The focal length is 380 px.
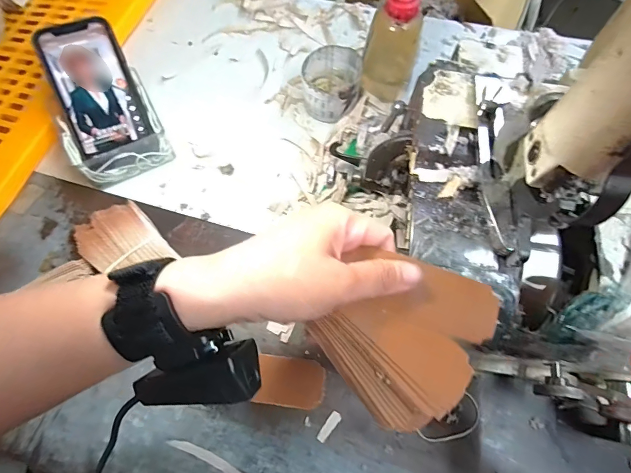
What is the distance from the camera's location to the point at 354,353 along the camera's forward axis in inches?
8.36

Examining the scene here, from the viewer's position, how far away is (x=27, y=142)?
0.41m

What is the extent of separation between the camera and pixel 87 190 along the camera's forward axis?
0.41 metres

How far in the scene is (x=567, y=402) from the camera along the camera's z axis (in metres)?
0.34

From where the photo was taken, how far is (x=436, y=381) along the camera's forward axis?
0.699 feet

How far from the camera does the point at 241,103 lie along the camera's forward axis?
46.6cm

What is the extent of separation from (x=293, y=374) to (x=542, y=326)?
7.83 inches

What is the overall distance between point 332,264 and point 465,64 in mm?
235

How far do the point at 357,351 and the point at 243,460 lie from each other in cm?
19.9

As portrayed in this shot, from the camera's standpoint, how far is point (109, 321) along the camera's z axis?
18.6cm

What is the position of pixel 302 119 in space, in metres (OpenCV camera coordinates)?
(-0.016, -0.142, 0.458)

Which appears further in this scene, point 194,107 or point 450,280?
point 194,107

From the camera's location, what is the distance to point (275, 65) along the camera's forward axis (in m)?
0.49

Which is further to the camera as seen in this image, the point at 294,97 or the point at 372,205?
the point at 294,97

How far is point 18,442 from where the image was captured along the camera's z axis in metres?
0.33

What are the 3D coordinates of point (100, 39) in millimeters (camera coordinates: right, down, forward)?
(-226, -207, 398)

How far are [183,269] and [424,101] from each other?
0.23 meters

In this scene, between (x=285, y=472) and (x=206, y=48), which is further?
(x=206, y=48)

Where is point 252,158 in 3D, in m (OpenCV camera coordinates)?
(-0.074, -0.091, 0.440)

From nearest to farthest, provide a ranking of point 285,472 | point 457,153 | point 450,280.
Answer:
point 450,280, point 457,153, point 285,472

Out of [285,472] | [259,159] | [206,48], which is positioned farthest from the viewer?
[206,48]

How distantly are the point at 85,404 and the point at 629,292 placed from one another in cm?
43.8

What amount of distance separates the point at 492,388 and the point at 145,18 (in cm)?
60.9
